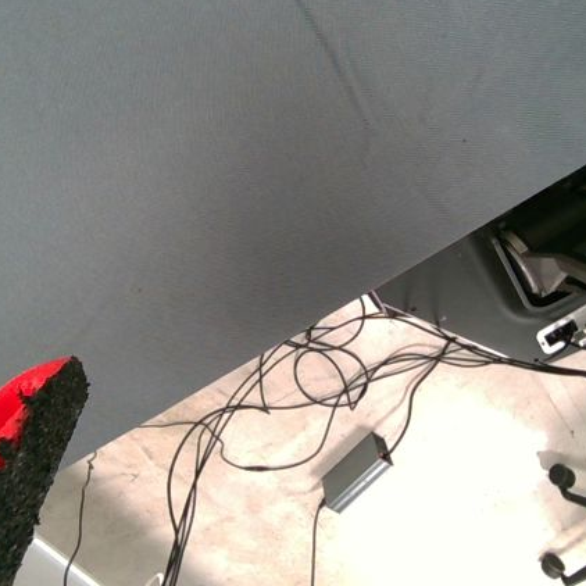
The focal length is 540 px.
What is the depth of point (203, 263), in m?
0.245
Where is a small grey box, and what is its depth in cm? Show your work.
Position in the image: (364, 464)
Edges: (325, 500), (385, 444)
Size in pixels = √((385 - 325)² + (500 - 444)²) = 82 px
Actual size ≈ 22.9 cm
Distance from the camera = focal length × actual size / size in pixels = 540 × 22.9 / 82 = 150.8 cm
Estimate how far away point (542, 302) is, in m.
0.937
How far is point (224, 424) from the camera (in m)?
1.394
